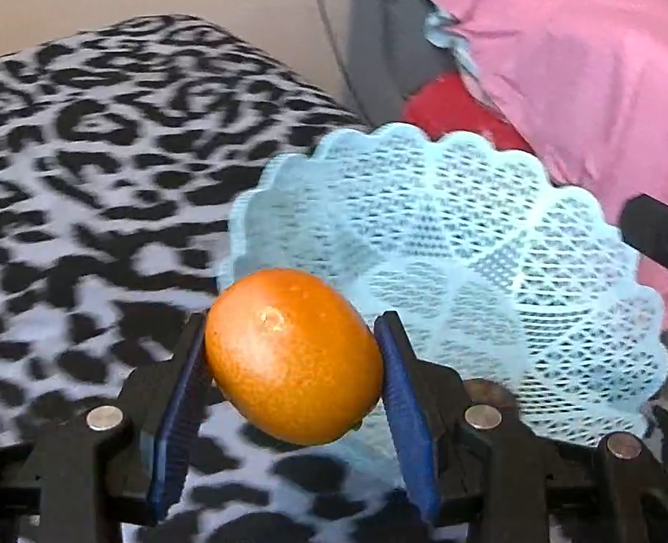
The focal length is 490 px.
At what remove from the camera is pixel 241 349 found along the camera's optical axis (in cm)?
10.2

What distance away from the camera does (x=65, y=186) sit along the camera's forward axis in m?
0.284

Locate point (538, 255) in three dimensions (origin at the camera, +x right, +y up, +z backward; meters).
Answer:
(0.121, 0.006, -0.270)

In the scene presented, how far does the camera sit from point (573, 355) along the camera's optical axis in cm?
23.4

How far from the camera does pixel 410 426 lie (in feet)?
0.288

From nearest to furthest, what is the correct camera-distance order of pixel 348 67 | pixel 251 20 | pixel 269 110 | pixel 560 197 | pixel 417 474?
1. pixel 417 474
2. pixel 560 197
3. pixel 269 110
4. pixel 251 20
5. pixel 348 67

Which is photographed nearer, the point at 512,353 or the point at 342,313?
the point at 342,313

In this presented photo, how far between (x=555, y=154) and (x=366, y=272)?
0.873m

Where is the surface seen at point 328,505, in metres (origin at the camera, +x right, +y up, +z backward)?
(0.000, -0.098, -0.186)

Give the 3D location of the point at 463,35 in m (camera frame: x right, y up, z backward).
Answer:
(0.343, 0.588, -1.100)

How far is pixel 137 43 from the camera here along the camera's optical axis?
0.438 m

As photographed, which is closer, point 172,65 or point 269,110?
point 269,110

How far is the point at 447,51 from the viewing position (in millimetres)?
1188

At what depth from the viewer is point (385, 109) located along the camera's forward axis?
1401mm

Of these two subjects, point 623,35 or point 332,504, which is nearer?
point 332,504

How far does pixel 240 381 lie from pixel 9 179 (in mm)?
284

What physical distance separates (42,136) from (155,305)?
19.3cm

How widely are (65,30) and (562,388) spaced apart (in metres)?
1.220

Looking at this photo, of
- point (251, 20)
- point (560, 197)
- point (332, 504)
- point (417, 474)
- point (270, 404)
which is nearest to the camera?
point (417, 474)

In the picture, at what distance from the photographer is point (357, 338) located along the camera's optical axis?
107 millimetres

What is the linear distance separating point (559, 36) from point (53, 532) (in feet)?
3.680

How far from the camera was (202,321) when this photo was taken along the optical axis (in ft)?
0.364

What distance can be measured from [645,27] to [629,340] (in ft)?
2.913
